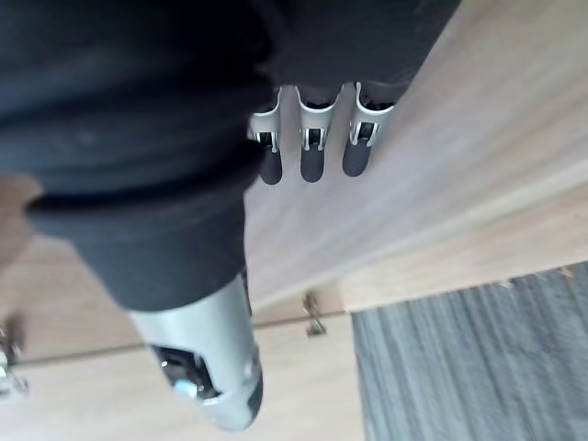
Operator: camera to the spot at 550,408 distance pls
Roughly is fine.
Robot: ~41 cm
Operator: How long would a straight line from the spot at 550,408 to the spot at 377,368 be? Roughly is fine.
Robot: ~35 cm
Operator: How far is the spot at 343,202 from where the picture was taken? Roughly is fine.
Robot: ~15 cm
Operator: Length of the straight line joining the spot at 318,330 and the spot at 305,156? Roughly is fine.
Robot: ~62 cm
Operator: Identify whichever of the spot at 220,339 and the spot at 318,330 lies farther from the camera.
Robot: the spot at 318,330
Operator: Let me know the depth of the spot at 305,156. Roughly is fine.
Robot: ~15 cm
